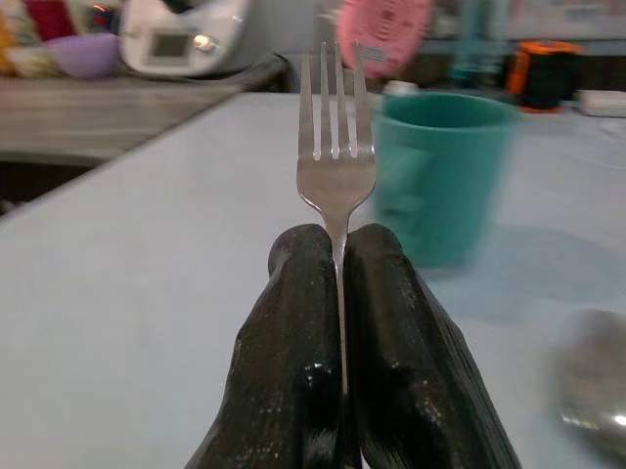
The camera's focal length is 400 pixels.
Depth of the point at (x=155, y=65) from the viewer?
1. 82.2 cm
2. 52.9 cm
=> 1. 82.2 cm
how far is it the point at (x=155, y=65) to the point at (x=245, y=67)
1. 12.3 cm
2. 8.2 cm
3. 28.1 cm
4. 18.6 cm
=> 4. 18.6 cm
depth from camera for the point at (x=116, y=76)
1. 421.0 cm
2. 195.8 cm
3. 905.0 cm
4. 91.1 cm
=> 4. 91.1 cm
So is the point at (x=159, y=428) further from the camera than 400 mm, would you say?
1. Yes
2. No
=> 2. No
